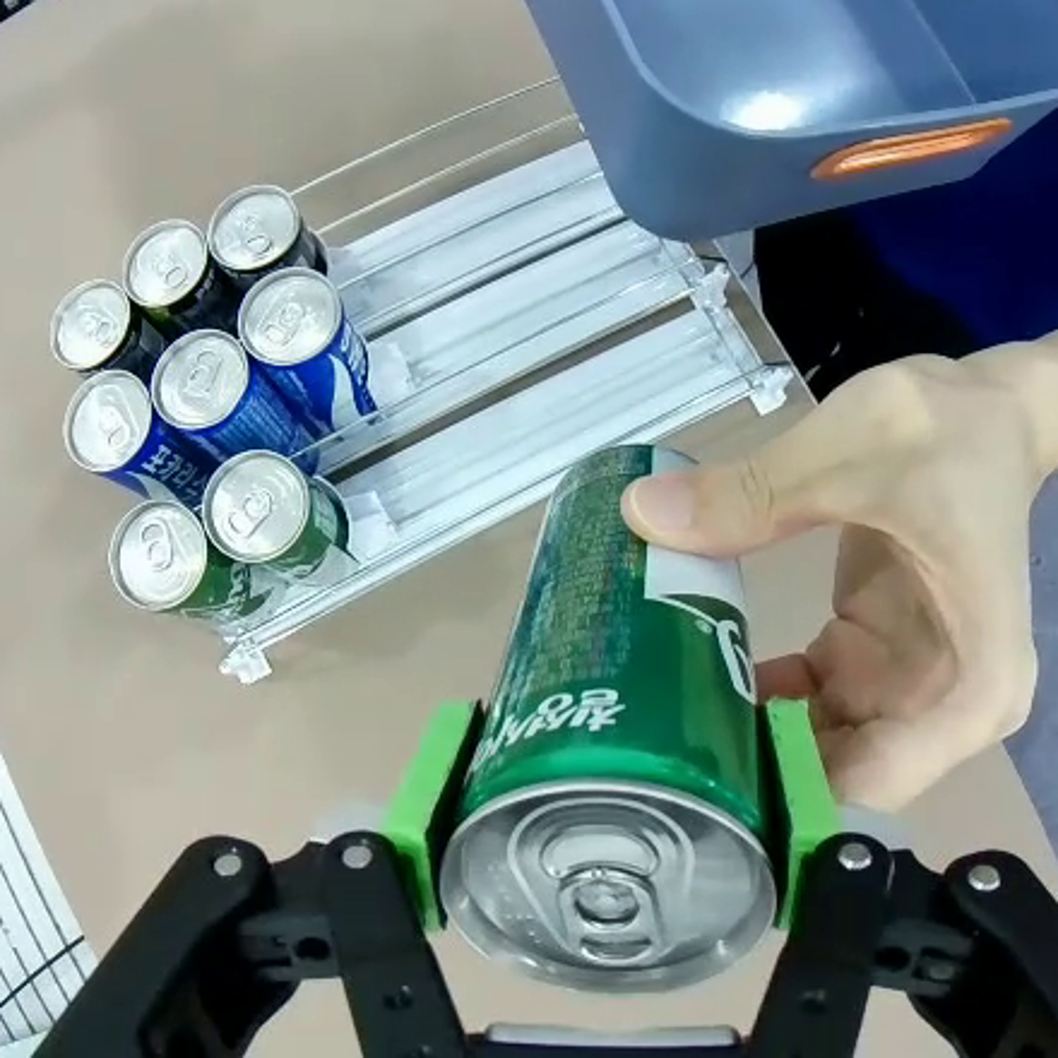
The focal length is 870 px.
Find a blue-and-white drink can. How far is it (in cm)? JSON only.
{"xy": [210, 395], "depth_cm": 37.9}
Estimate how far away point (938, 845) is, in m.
0.491
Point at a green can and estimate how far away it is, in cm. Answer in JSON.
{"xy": [607, 864], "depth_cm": 11.2}
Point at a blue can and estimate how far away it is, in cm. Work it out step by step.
Pixel: (296, 330)
Edges: (267, 373), (349, 327)
Size in the image = √((349 - 267)² + (373 - 327)²) = 94 px
Real size ≈ 4.5 cm
Depth = focal length × real size / size in the image = 870 × 4.5 / 94 = 41.6 cm
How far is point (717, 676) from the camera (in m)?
0.132
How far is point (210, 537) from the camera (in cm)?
36.6
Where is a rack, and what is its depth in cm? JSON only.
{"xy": [542, 335], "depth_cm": 53.9}
